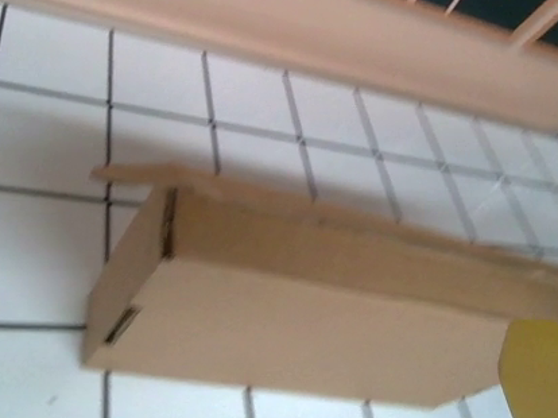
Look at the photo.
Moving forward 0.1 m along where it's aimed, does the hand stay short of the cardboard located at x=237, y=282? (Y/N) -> Y.
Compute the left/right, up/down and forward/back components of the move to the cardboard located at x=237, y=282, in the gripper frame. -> Right: 0.001 m, then down: 0.092 m, then forward: 0.125 m.
